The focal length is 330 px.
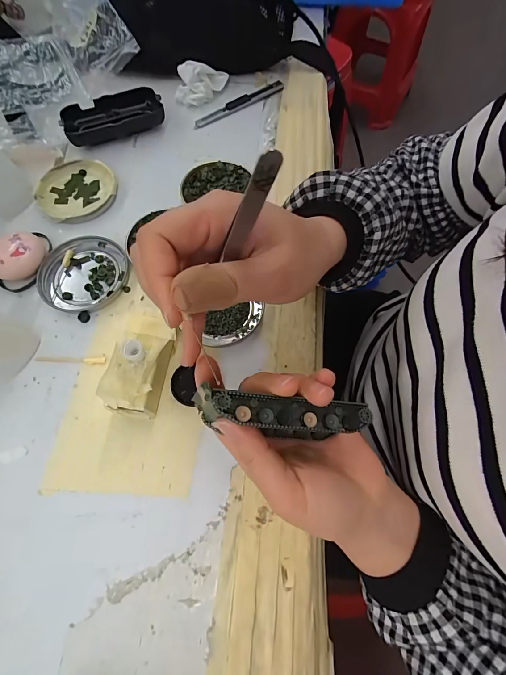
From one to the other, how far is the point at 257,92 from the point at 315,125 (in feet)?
0.288

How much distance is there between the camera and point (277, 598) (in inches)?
8.79

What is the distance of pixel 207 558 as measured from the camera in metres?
0.234

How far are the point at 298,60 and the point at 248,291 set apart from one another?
1.439 ft

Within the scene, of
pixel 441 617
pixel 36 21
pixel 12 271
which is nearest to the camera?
pixel 441 617

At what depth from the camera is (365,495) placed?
0.674 feet

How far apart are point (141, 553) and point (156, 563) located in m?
0.012

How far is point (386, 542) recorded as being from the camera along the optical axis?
0.689 ft

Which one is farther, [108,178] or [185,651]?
[108,178]

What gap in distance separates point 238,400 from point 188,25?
20.20 inches

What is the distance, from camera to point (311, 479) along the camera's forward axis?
7.45 inches

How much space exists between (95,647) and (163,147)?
17.52 inches

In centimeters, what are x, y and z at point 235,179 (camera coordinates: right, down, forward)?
(-1.9, -17.1, 34.5)

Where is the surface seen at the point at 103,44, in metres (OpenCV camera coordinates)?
(-0.183, -0.359, 0.382)

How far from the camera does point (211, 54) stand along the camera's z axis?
461mm

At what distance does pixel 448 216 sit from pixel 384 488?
242 mm

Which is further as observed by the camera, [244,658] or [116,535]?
[116,535]

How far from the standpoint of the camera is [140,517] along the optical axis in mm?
241

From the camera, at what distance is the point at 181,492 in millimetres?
246

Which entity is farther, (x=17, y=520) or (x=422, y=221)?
(x=422, y=221)

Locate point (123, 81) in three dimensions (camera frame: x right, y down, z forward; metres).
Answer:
(-0.170, -0.337, 0.414)

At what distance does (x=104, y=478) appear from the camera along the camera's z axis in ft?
0.815

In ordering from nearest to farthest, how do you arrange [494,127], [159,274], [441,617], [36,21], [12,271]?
[159,274] → [441,617] → [494,127] → [12,271] → [36,21]
